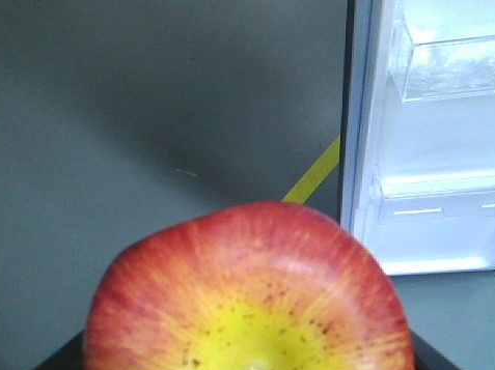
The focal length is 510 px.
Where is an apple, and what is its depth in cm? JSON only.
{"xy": [249, 365], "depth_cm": 9.3}
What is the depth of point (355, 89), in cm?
68.5
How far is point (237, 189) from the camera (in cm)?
142.1
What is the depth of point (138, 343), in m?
0.091
